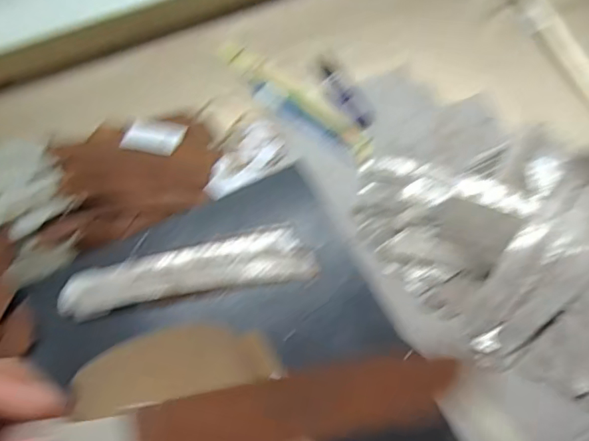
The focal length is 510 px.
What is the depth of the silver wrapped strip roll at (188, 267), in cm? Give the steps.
Endpoints: (58, 296), (312, 250)
Actual size ~ 22.2 cm
Apparent size = sqrt((312 - 58)**2 + (296 - 250)**2) = 258 px
Depth = focal length * actual size / apparent size = 510 * 22.2 / 258 = 43.9 cm
